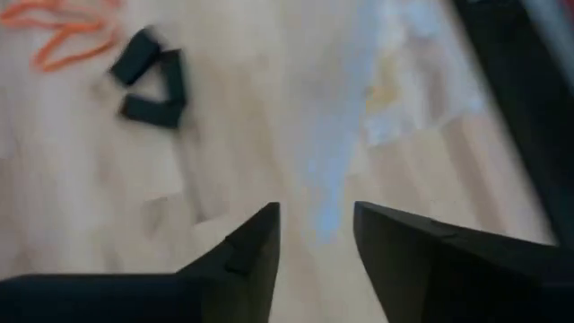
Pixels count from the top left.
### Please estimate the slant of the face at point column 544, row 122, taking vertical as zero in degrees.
83 degrees

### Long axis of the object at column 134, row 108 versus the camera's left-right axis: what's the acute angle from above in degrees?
13 degrees

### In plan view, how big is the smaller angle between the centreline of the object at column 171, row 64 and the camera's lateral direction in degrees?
82 degrees

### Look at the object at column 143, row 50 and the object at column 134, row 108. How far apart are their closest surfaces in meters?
0.010 metres

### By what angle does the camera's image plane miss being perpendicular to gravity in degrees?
17 degrees

